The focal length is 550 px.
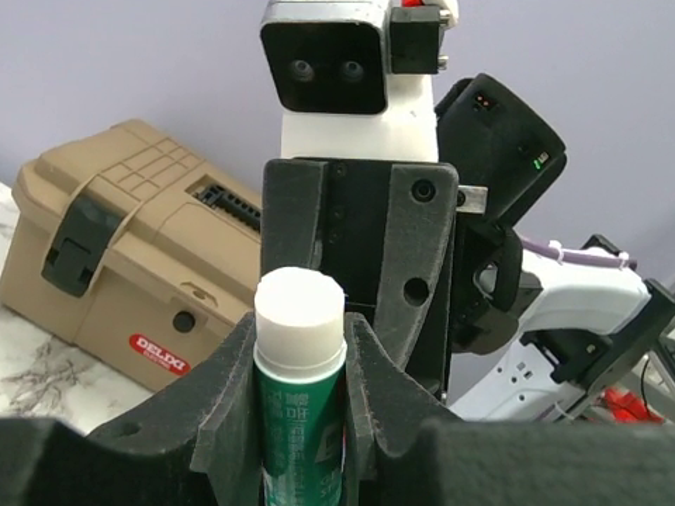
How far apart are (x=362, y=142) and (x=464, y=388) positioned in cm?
73.9

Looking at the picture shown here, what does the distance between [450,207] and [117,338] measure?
550 millimetres

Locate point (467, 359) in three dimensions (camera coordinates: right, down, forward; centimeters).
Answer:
(20.0, 16.3, 85.0)

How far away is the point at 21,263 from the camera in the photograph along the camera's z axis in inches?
23.56

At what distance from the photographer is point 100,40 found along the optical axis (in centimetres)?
75.6

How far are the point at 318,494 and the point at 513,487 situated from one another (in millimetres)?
108

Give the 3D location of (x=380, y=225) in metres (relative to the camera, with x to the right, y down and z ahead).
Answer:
(0.015, -0.010, 0.195)

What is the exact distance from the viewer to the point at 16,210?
78.7 cm

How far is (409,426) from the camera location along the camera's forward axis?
0.07m

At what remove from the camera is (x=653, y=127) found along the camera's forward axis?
70.5 cm

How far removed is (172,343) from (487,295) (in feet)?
1.38

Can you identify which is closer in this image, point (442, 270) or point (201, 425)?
point (201, 425)

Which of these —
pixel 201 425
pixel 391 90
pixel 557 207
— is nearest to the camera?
pixel 201 425

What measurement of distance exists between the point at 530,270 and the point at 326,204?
225 millimetres

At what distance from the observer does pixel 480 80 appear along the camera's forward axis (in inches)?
10.11

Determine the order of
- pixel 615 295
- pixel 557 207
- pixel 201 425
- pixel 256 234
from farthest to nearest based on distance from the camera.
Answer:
pixel 557 207
pixel 256 234
pixel 615 295
pixel 201 425

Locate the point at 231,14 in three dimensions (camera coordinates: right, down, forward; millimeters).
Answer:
(-139, -311, 717)

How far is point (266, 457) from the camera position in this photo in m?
0.13

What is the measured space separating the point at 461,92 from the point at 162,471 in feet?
0.83

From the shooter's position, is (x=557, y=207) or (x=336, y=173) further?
(x=557, y=207)

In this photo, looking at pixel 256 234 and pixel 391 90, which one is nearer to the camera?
pixel 391 90

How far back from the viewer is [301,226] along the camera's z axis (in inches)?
7.35

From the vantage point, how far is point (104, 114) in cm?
79.8
